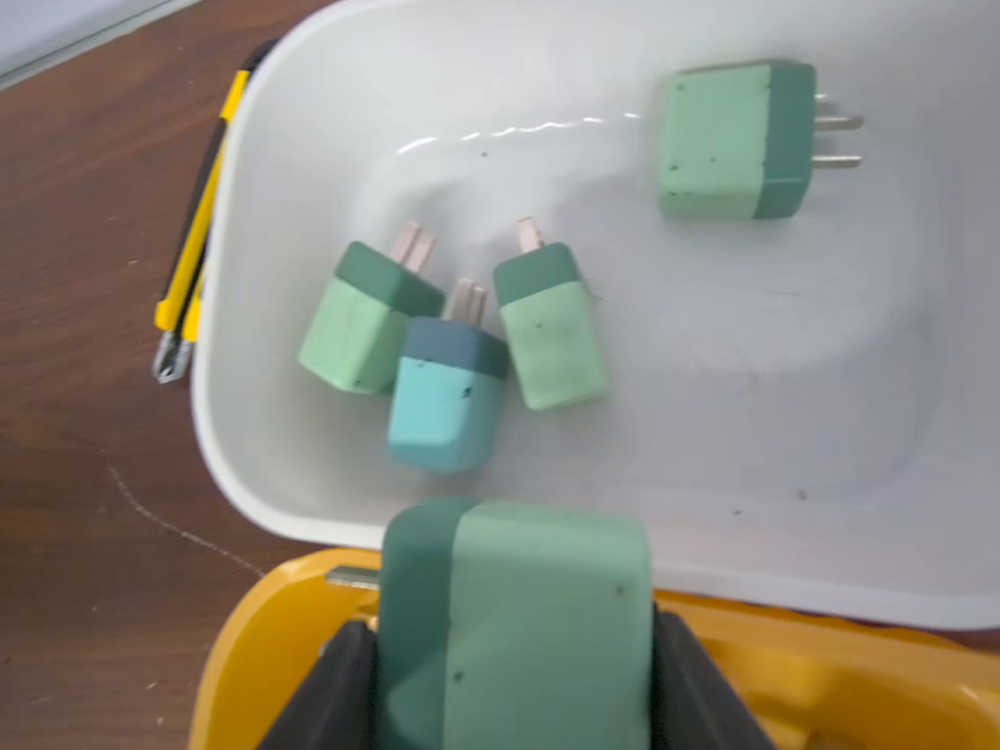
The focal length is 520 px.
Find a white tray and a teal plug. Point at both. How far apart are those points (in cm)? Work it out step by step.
White tray: pixel (899, 429), depth ≈ 16.3 cm
Teal plug: pixel (454, 364), depth ≈ 17.2 cm
Difference in the image plane ≈ 14.0 cm
Depth difference = 17.2 - 16.3 = 0.9 cm
Total distance = √(difference in the image plane² + depth difference²) = √(14.0² + 0.9²) = 14.0 cm
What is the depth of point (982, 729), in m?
0.14
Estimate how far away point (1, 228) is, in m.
0.34
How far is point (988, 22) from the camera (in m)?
0.14
